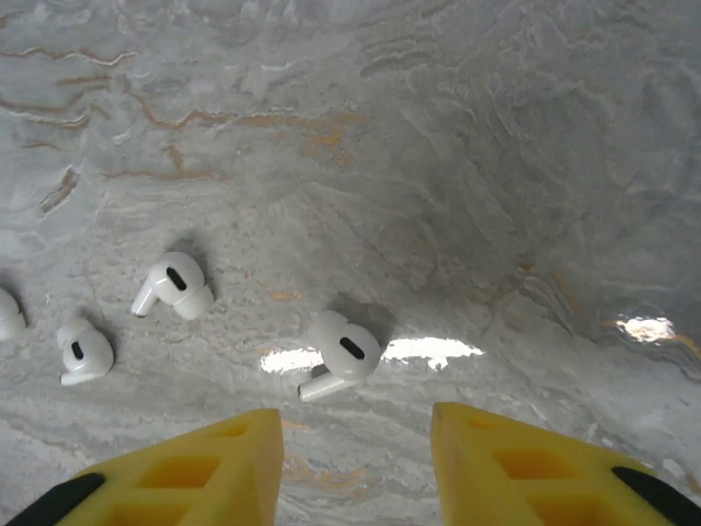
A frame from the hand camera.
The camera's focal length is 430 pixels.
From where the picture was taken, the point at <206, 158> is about 12.7cm away.
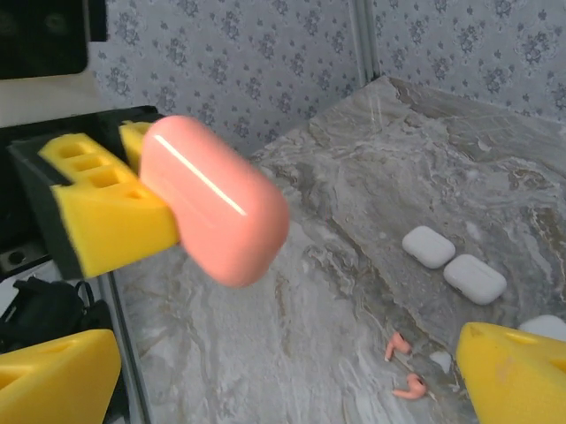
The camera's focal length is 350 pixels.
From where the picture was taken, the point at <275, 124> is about 80.9cm away.
